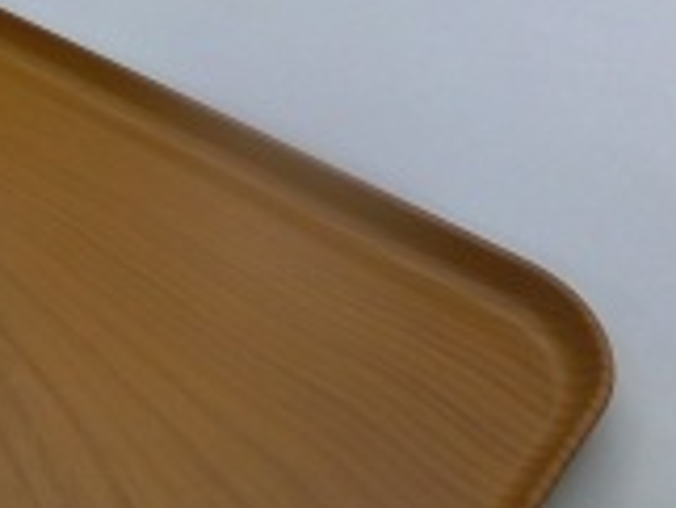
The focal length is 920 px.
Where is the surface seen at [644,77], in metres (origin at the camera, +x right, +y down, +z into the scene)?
(0.110, -0.065, 0.343)

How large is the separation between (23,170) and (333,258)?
10.0 centimetres

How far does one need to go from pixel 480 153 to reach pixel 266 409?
0.128m

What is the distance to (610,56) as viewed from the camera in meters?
0.353

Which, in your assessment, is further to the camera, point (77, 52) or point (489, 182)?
point (77, 52)

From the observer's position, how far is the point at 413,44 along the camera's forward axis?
0.351 metres

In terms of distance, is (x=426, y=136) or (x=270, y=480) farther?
(x=426, y=136)

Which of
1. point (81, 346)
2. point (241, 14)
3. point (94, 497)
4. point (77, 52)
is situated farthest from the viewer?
point (241, 14)

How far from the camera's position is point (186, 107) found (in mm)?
289

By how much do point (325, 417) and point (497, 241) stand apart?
8.4 centimetres

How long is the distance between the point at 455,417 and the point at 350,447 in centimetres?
2.6

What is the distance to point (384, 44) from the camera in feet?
1.148

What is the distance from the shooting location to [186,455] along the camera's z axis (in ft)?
0.650

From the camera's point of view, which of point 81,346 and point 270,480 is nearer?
point 270,480

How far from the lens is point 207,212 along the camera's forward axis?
26.2 centimetres

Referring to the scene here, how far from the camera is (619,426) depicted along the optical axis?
0.220 m

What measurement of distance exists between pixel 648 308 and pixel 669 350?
0.57 inches

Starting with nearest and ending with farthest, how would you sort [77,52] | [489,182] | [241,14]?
[489,182]
[77,52]
[241,14]

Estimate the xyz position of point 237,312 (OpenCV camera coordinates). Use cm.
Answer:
(-2.6, 1.5, 23.2)

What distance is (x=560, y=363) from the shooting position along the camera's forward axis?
22.8 centimetres

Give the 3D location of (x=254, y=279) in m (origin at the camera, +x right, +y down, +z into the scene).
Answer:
(-0.023, 0.006, 0.242)

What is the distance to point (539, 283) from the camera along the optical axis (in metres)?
0.238

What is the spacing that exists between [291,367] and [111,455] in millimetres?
48
